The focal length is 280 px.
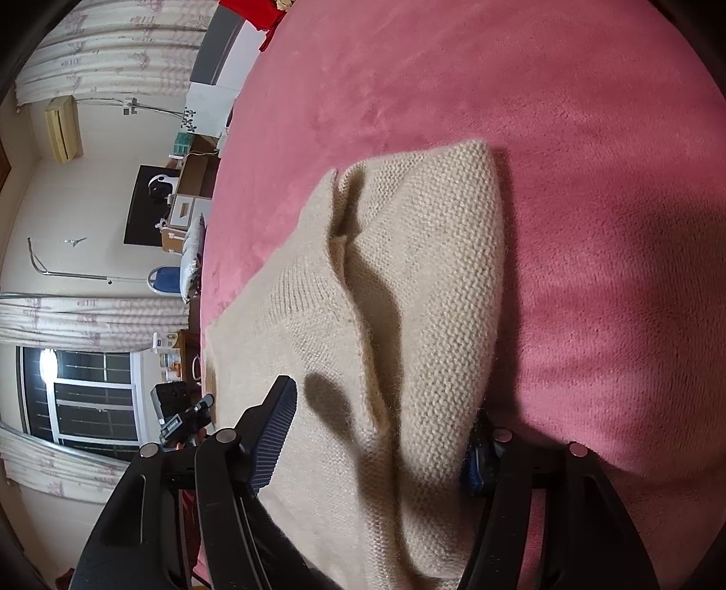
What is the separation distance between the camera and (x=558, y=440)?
65 millimetres

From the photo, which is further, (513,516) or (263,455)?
(263,455)

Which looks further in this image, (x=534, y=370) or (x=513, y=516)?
(x=534, y=370)

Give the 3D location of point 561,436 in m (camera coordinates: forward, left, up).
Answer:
(0.064, -0.061, -0.040)

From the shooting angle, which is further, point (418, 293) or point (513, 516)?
point (418, 293)

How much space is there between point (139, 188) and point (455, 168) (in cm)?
270.5

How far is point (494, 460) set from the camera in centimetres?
6.7

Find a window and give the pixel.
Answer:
[82, 400]

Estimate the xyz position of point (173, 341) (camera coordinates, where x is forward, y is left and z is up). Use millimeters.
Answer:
(1717, 1426, -248)

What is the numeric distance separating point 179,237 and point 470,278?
2.265 metres

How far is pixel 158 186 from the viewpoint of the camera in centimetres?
167.6

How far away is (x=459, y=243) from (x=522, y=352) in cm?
4.0

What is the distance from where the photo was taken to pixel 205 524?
40mm

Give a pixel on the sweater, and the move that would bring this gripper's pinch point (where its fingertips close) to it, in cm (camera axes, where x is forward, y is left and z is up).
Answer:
(431, 272), offset (-4.1, -2.1, 4.8)

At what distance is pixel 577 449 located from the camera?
57 millimetres

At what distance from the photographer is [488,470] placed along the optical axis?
0.063 meters

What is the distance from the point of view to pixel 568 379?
0.065 metres

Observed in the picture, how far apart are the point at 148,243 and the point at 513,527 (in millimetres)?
2618

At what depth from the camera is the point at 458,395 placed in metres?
0.076

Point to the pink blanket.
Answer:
(590,182)
